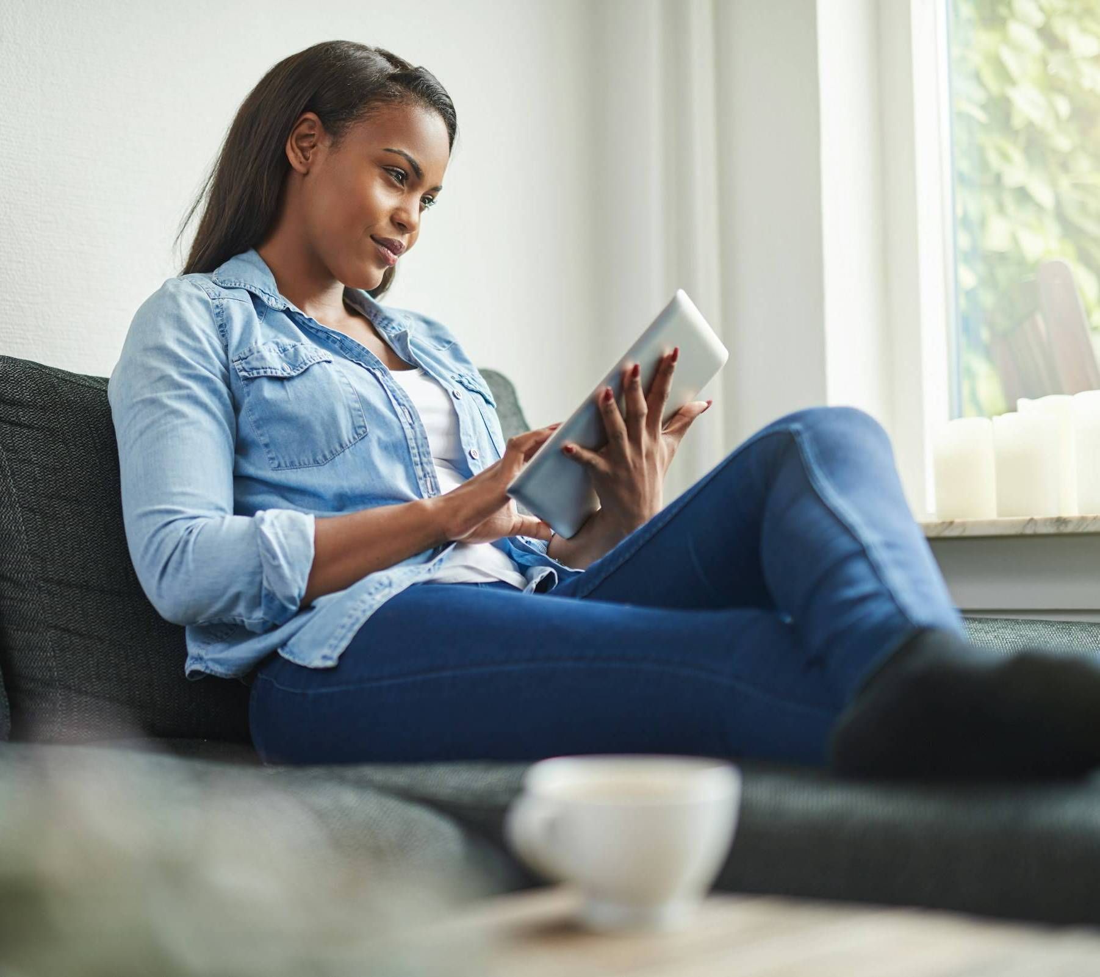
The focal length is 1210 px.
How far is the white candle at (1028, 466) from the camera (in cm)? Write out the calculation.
Edges: (1025, 401), (1031, 517)
True size: about 17.6 cm
Size in pixels = sqrt((1031 - 1025)^2 + (517 - 401)^2) = 116 px
Distance = focal length * true size / size in pixels = 1210 * 17.6 / 116 = 183.6 cm
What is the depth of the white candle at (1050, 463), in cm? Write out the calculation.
Edges: (1044, 397), (1051, 516)
True size: about 18.2 cm
Size in pixels = sqrt((1051 - 1044)^2 + (516 - 397)^2) = 119 px
Distance = focal length * true size / size in pixels = 1210 * 18.2 / 119 = 185.1 cm
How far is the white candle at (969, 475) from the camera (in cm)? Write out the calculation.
Edges: (962, 418), (967, 520)
True size: about 16.0 cm
Size in pixels = sqrt((967 - 962)^2 + (520 - 418)^2) = 102 px
Distance = focal length * true size / size in pixels = 1210 * 16.0 / 102 = 189.8 cm
